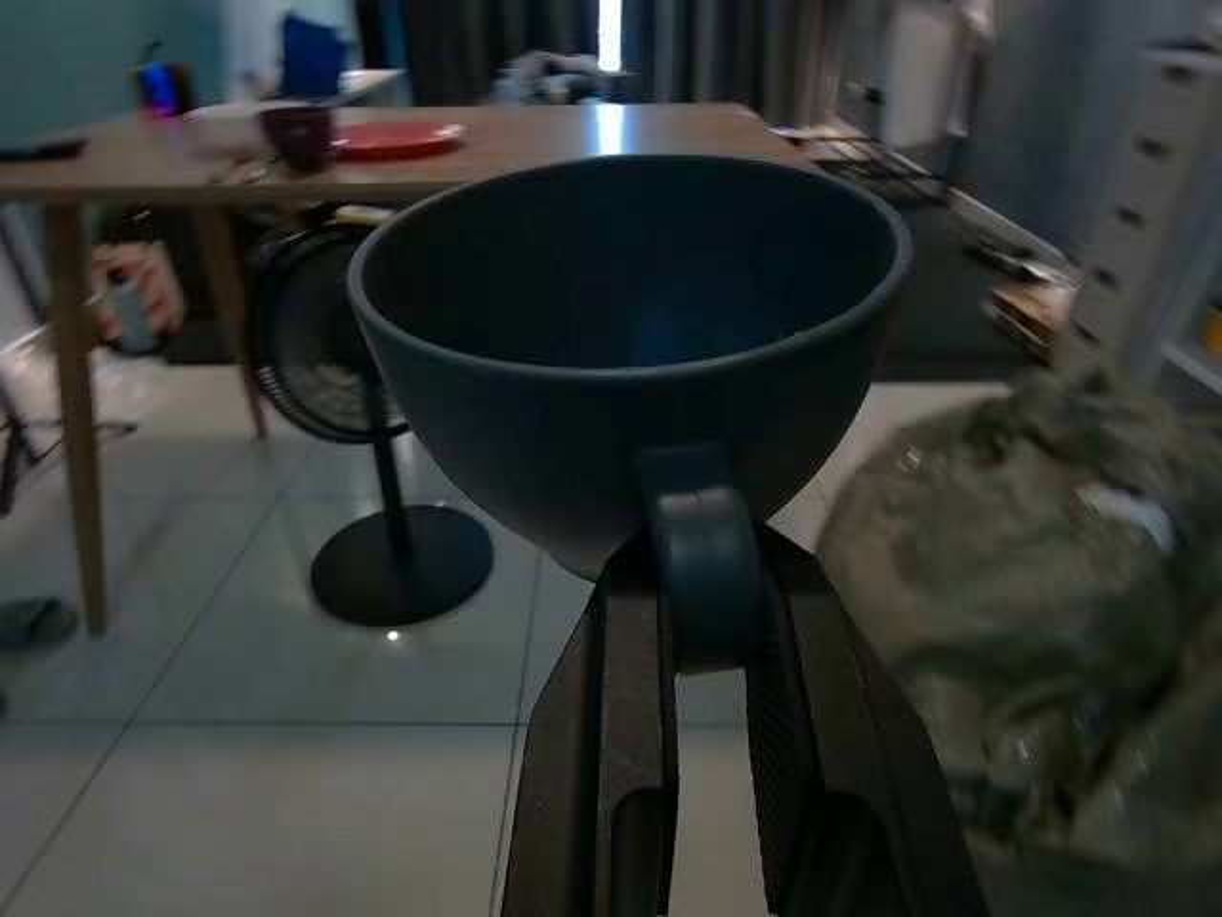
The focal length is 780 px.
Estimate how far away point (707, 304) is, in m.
0.17
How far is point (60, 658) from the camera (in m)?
1.18
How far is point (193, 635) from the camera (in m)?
1.22
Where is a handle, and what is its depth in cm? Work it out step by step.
Position in the image: (701, 530)
Edge pixels: (682, 446), (731, 665)
Apparent size = sqrt((731 - 682)^2 + (665 - 446)^2) = 224 px
Real size ≈ 2.6 cm
Depth = focal length * real size / apparent size = 780 * 2.6 / 224 = 9.1 cm
